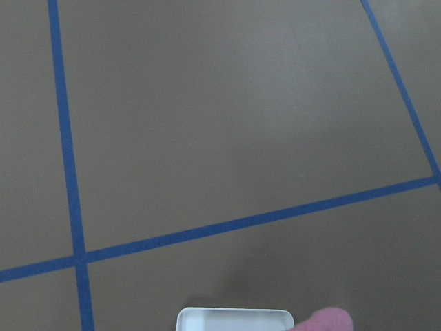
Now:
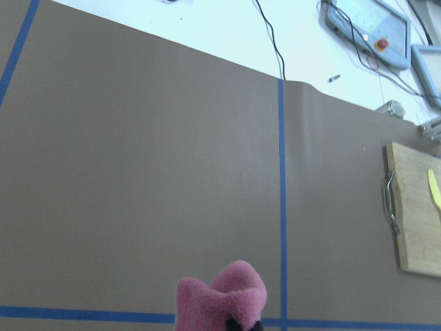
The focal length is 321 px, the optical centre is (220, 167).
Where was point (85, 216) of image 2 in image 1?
[194, 133]
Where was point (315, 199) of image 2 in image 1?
[424, 44]
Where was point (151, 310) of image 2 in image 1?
[298, 204]
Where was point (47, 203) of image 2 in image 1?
[152, 131]
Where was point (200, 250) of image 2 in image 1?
[322, 133]
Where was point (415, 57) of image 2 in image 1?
out of view
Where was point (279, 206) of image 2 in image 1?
[387, 63]
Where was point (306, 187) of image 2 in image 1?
[408, 34]
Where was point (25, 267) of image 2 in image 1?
[159, 197]
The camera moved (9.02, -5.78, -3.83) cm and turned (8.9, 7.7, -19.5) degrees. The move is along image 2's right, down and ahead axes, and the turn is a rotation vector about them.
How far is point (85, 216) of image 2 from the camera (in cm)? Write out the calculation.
In image 1: (194, 133)
Lens distortion: small
Corrected for the turn = (194, 133) rotated by (-8.9, -7.7, 19.5) degrees = (156, 168)
Disparity in x = 156 - 85 = 71 px
Pixels from centre = 156 - 220 = -64 px
Depth = (focal length * move right - pixels from centre * move ahead) / disparity = (321 * 9.02 - (-64) * (-3.83)) / 71 = (2895.42 - 245.12) / 71 = 2650.3 / 71 = 37.3 cm
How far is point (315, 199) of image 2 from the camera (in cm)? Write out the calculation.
In image 1: (424, 44)
Lens distortion: small
Corrected for the turn = (424, 44) rotated by (-8.9, -7.7, 19.5) degrees = (381, 164)
Disparity in x = 381 - 315 = 66 px
Pixels from centre = 381 - 220 = 161 px
Depth = (focal length * move right - pixels from centre * move ahead) / disparity = (321 * 9.02 - 161 * (-3.83)) / 66 = (2895.42 - (-616.63)) / 66 = 3512.05 / 66 = 53.2 cm
